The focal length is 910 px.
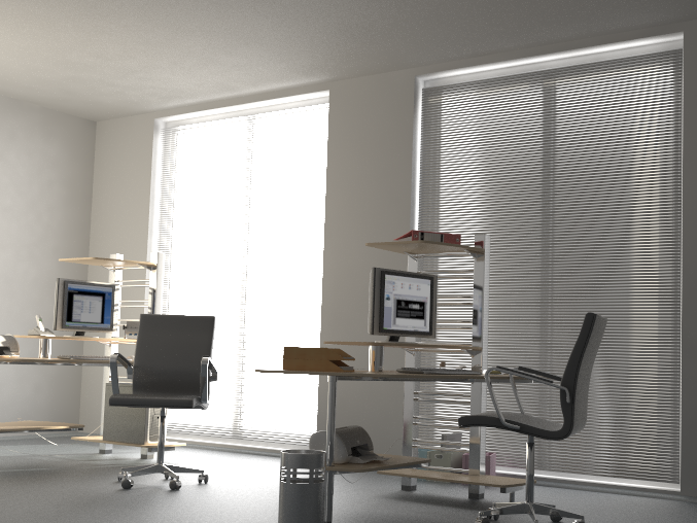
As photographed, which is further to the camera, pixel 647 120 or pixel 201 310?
pixel 201 310

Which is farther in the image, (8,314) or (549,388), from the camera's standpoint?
(8,314)

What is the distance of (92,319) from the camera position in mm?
6849

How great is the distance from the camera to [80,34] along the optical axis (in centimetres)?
653

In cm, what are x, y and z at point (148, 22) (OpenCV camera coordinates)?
(-133, -159, 622)

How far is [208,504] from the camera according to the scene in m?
4.87

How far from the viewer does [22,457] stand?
6.80 m

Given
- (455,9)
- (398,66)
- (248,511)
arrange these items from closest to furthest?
1. (248,511)
2. (455,9)
3. (398,66)

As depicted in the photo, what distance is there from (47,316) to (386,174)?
3.58 metres

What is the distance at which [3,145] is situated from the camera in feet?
26.8

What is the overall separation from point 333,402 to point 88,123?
5.50 metres

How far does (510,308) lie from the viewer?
6290 millimetres

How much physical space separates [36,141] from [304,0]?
3768mm

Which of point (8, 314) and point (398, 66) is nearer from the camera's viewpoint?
point (398, 66)

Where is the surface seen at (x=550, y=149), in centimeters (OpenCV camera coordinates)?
(139, -77, 624)

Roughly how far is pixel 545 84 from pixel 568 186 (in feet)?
2.48

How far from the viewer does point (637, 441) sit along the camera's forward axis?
566cm

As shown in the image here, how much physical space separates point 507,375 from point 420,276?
0.76 meters

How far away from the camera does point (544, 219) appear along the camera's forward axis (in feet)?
20.4

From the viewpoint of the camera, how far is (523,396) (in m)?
6.16

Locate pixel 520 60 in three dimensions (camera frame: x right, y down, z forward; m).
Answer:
(1.21, -1.42, 6.41)

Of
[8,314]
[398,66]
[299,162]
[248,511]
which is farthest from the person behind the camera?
[8,314]

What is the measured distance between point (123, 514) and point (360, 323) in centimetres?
279
